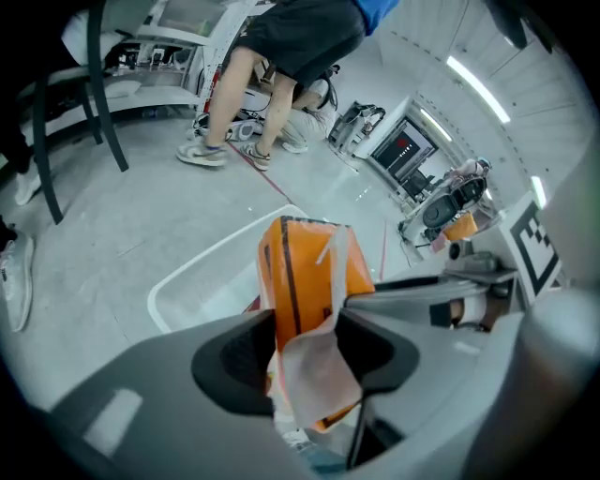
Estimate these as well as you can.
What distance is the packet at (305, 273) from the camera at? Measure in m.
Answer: 0.107
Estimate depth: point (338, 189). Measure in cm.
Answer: 123.3
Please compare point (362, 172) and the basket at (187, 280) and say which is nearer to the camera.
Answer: basket at (187, 280)
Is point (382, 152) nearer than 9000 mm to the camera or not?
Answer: Yes
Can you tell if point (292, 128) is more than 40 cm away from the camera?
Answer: Yes
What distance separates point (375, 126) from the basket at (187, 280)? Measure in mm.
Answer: 4476
